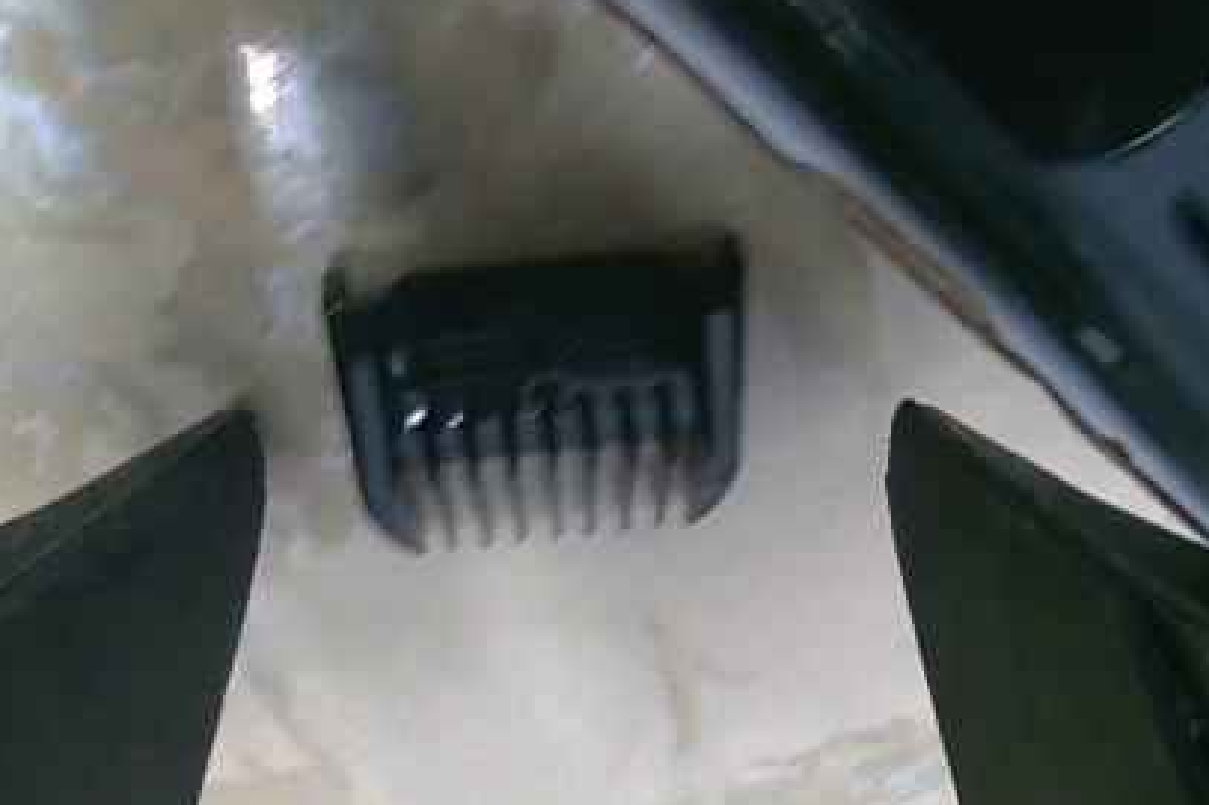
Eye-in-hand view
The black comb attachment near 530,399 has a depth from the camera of 14.0 centimeters.
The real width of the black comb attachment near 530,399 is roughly 4.8 centimeters.
